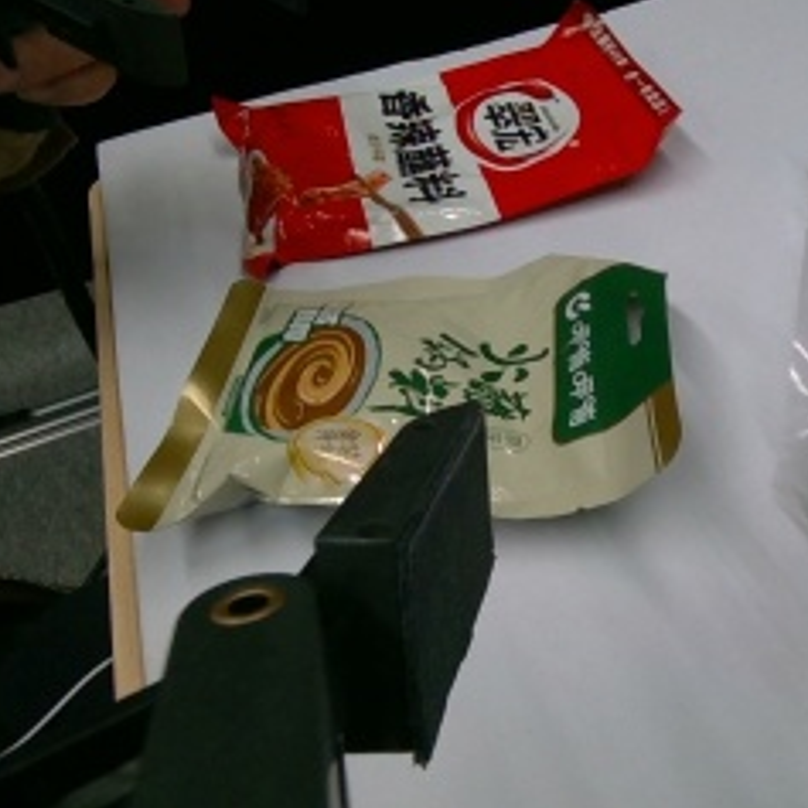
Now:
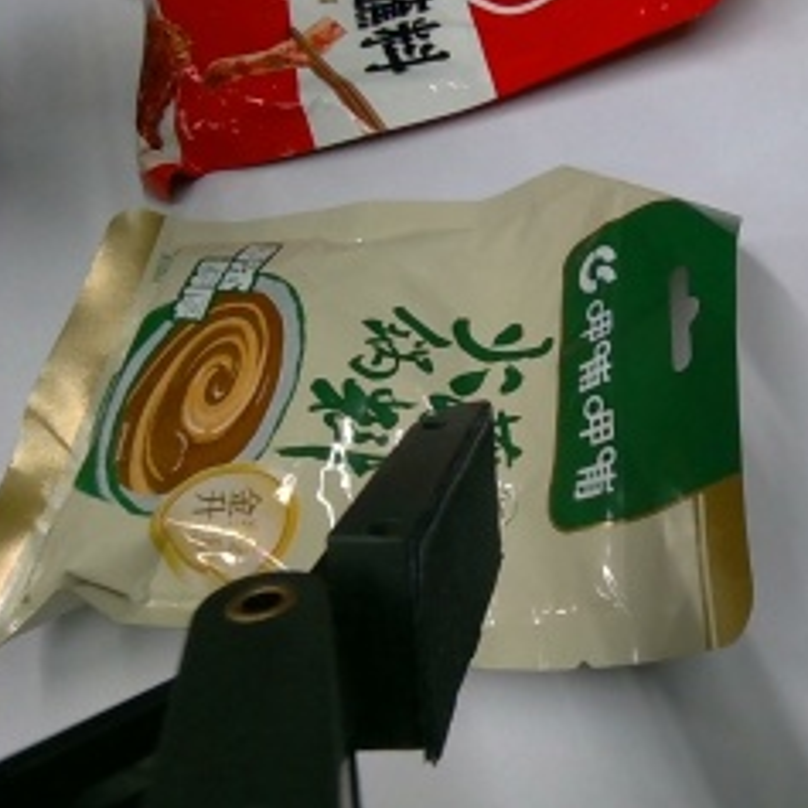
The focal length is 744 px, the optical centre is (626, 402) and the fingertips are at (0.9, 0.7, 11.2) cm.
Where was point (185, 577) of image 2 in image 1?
[308, 481]
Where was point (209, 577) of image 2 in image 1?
[325, 480]
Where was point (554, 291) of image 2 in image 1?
[548, 322]
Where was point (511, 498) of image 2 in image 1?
[527, 436]
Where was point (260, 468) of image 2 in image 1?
[358, 418]
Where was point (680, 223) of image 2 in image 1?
[631, 274]
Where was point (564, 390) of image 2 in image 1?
[558, 373]
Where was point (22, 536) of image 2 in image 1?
[183, 467]
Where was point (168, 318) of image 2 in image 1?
[279, 341]
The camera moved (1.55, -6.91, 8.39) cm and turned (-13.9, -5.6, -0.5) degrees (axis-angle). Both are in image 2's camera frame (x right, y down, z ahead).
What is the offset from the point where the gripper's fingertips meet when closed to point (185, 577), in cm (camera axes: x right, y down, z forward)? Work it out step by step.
In image 1: (308, 481)
Lens distortion: small
Without the rotation = (308, 481) rotated by (13.9, 5.6, 0.5) degrees = (390, 297)
Disparity in y = 297 - 577 = -280 px
Pixels from centre = 297 - 402 = -105 px
Depth = (focal length × move down - pixels from centre × move ahead) / disparity = (744 × (-6.91) - (-105) × 8.39) / (-280) = (-5141.04 - (-880.95)) / (-280) = -4260.09 / (-280) = 15.2 cm
Right of the camera = (x - centre x) × depth / focal length = (185 - 626) × 15.2 / 744 = -9.0 cm
Down from the camera = (y - centre y) × depth / focal length = (577 - 402) × 15.2 / 744 = 3.6 cm
From the fingertips = (right, down, depth) - fingertips = (-9.0, 3.6, 15.2) - (0.9, 0.7, 11.2) = (-9.9, 2.9, 4.0) cm
Between the fingers? no
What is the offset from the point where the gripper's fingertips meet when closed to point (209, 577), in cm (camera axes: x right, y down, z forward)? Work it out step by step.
In image 1: (325, 480)
Lens distortion: small
Without the rotation = (325, 480) rotated by (13.9, 5.6, 0.5) degrees = (406, 297)
Disparity in y = 297 - 577 = -280 px
Pixels from centre = 297 - 402 = -105 px
Depth = (focal length × move down - pixels from centre × move ahead) / disparity = (744 × (-6.91) - (-105) × 8.39) / (-280) = (-5141.04 - (-880.95)) / (-280) = -4260.09 / (-280) = 15.2 cm
Right of the camera = (x - centre x) × depth / focal length = (209 - 626) × 15.2 / 744 = -8.5 cm
Down from the camera = (y - centre y) × depth / focal length = (577 - 402) × 15.2 / 744 = 3.6 cm
From the fingertips = (right, down, depth) - fingertips = (-8.5, 3.6, 15.2) - (0.9, 0.7, 11.2) = (-9.4, 2.9, 4.0) cm
Between the fingers? no
